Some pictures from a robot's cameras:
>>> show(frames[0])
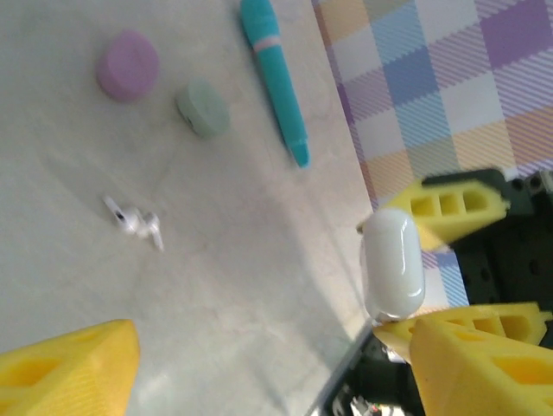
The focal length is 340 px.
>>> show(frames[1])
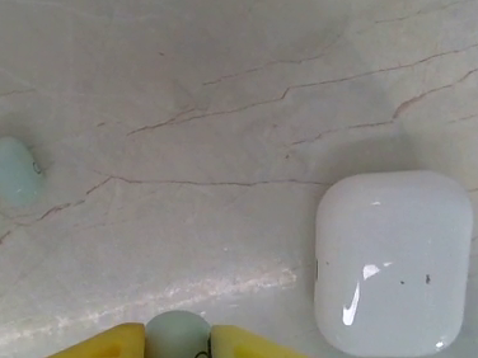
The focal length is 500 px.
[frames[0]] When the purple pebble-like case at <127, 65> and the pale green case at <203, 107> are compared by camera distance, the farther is the pale green case.
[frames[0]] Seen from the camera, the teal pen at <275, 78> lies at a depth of 451 millimetres.
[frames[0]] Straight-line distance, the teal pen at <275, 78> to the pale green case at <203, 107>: 156 millimetres.
